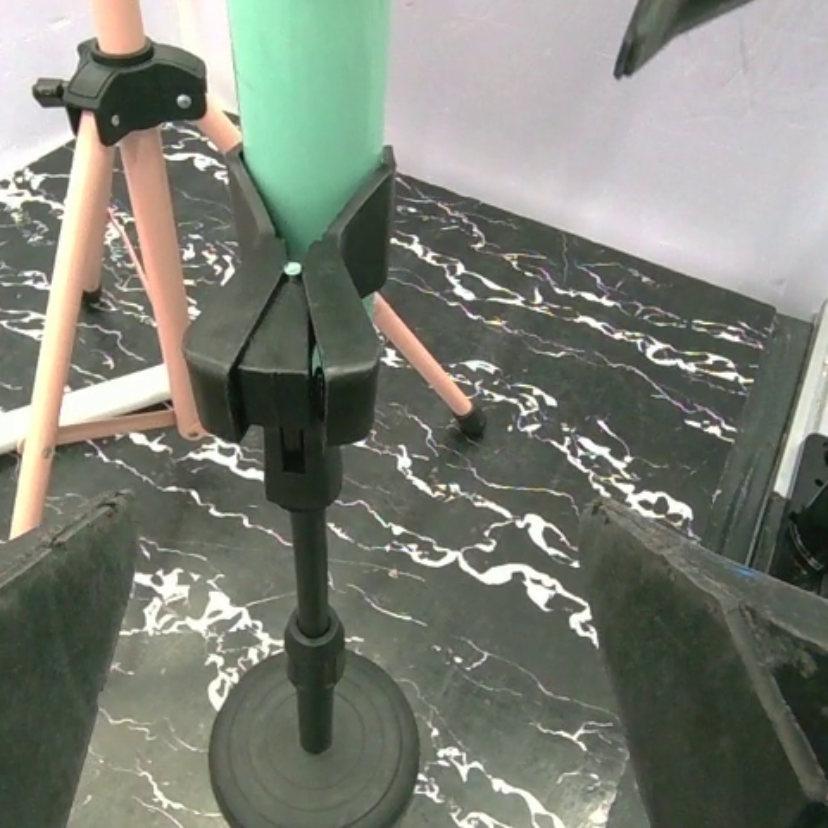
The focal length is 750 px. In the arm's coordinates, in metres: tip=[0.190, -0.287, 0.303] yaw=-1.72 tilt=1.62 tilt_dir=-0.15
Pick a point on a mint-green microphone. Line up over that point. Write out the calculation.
Mint-green microphone: pixel (306, 104)
Spot straight below the gripper: below the picture
Error right in the picture ≈ -0.014 m
Error up in the picture ≈ 0.065 m
Picture right, in the arm's axes = (cos(yaw), sin(yaw)) = (cos(-1.72), sin(-1.72)) = (-0.149, -0.989)
Picture up, in the arm's axes = (-sin(yaw), cos(yaw)) = (0.989, -0.149)
Move = error right × picture right + error up × picture up = -0.014 × (-0.149, -0.989) + 0.065 × (0.989, -0.149) = (0.066, 0.004) m
Target = tip + move = (0.190, -0.287) + (0.066, 0.004) = (0.256, -0.283) m
Length of the move = √(0.066² + 0.004²) = 0.066 m
Lined up already (within 0.02 m)? 0.066 ≥ 0.02, so no
